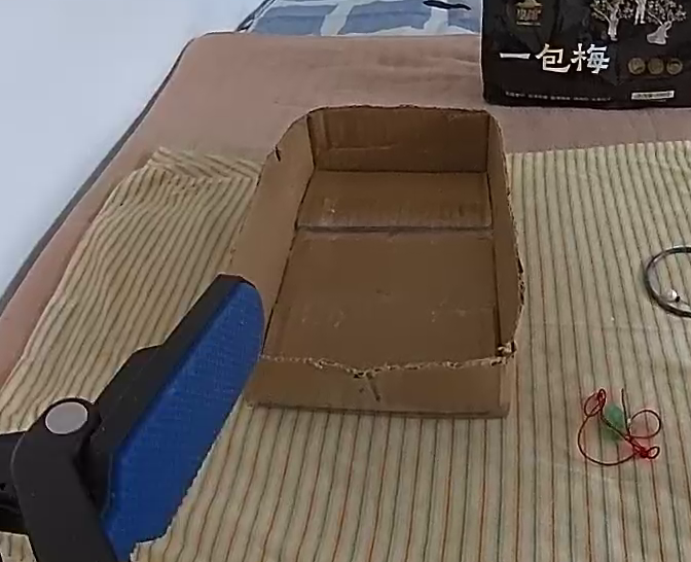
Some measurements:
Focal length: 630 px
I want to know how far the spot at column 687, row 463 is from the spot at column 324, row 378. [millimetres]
209
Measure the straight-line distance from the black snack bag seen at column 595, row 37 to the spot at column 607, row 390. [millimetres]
377
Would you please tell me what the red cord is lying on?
The red cord is lying on the striped cloth.
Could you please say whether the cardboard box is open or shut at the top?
Open at the top
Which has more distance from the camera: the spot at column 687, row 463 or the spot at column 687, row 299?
spot at column 687, row 299
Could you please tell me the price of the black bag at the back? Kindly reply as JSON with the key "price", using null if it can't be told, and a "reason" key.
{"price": null, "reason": "The price can't be told from the photo."}
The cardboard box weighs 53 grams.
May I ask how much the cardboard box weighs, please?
53 grams
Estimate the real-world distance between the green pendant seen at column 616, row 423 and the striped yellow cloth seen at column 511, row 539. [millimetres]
97
